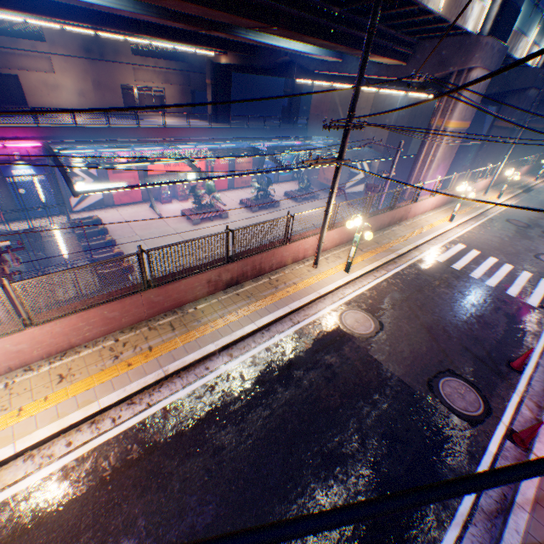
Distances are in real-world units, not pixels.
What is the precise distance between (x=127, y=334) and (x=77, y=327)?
116cm

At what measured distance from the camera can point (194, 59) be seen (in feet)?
141

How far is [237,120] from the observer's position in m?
47.6

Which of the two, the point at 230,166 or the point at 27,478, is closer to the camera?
the point at 27,478

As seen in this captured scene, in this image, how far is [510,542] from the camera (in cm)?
463

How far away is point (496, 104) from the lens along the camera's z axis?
2634 cm

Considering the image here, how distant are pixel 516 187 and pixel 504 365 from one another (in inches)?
1100

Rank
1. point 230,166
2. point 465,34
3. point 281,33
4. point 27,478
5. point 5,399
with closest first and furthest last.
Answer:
point 27,478 < point 5,399 < point 281,33 < point 465,34 < point 230,166

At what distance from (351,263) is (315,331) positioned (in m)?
3.59

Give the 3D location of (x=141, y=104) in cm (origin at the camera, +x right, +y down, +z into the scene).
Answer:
(-2081, -2663, 4338)

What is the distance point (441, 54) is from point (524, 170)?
80.3 feet

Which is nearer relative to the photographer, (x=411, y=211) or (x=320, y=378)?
(x=320, y=378)

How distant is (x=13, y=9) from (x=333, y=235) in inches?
968

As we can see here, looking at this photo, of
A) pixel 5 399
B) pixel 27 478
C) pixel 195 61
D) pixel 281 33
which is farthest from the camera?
pixel 195 61

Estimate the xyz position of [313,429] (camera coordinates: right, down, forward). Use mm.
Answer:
(912, 3487, 6016)

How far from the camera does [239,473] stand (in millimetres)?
5207

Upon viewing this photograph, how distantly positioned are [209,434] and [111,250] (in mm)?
17020

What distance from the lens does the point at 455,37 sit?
15758 mm

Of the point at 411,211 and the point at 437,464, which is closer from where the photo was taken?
the point at 437,464

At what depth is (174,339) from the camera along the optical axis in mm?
7336

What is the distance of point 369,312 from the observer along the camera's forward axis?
9453 millimetres

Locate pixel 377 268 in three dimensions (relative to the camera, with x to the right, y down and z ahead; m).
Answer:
(4.62, -0.17, 11.87)

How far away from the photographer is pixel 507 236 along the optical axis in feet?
54.4
